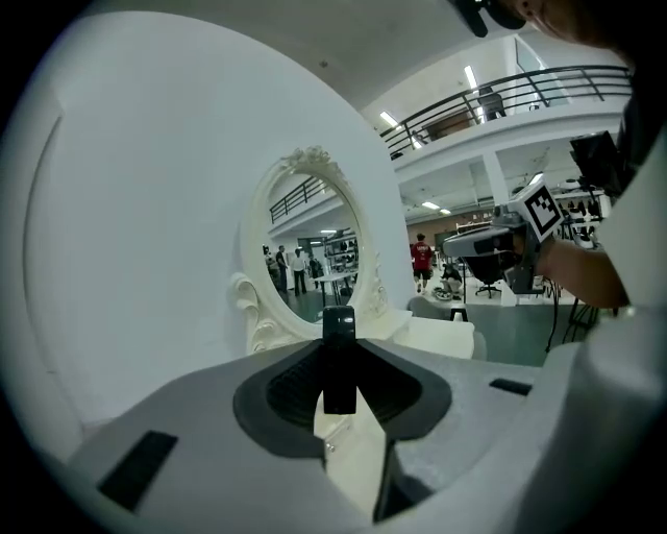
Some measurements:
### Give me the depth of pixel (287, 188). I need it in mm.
The depth is 473mm.

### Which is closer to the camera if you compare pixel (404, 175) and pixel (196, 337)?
Pixel (196, 337) sits closer.

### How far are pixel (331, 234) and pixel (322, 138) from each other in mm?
It's about 460mm.

